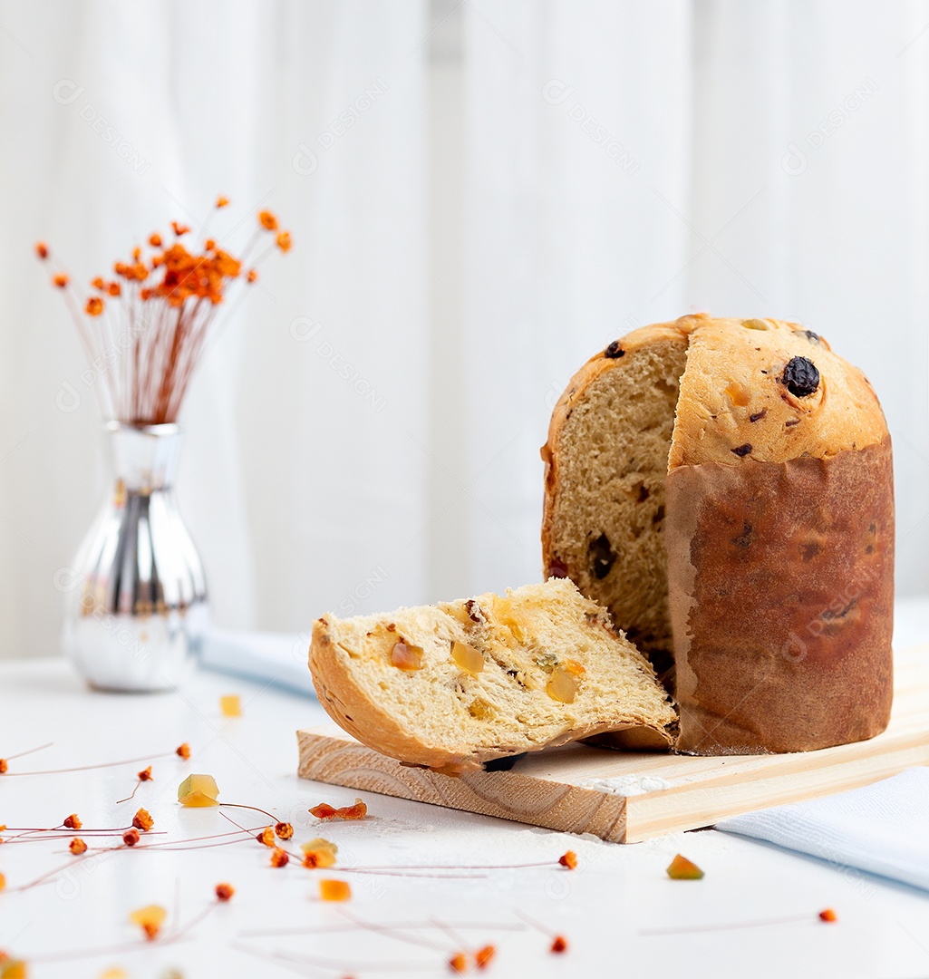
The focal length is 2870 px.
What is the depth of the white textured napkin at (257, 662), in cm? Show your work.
Edges: (201, 642), (310, 672)
True size ~ 4.8 cm
Size in the image = sqrt((310 - 201)**2 + (672 - 642)**2) = 113 px
Distance = focal length * true size / size in the image = 2870 * 4.8 / 113 = 121.9 cm
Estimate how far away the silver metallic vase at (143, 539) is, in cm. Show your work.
Edges: (132, 424), (132, 690)
True size ~ 10.9 cm
Size in the image = 690 - 424 = 266 px
Distance = focal length * true size / size in the image = 2870 * 10.9 / 266 = 117.6 cm
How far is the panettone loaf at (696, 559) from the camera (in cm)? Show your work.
Edges: (717, 317), (717, 755)
True size ~ 15.0 cm
Size in the image = 755 - 317 = 438 px
Distance = focal length * true size / size in the image = 2870 * 15.0 / 438 = 98.3 cm
